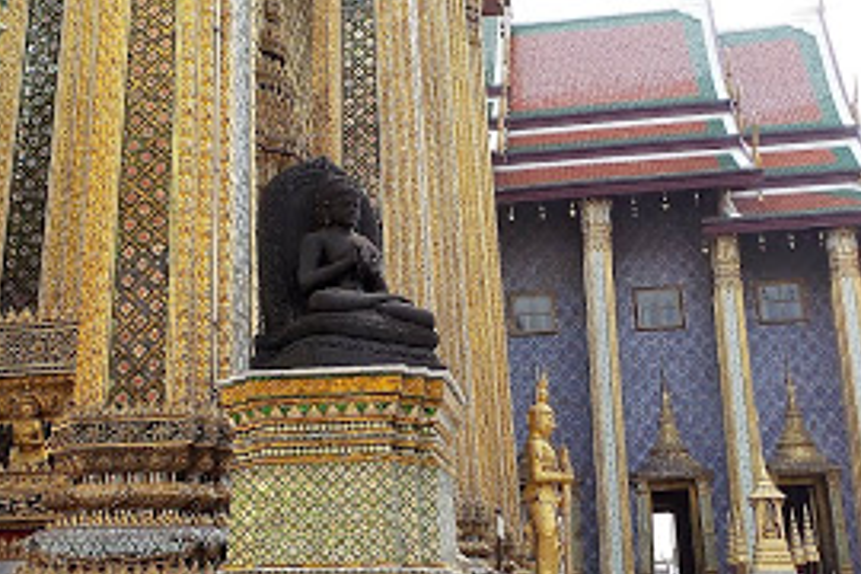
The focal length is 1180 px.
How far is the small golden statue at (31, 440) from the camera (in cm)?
502.3
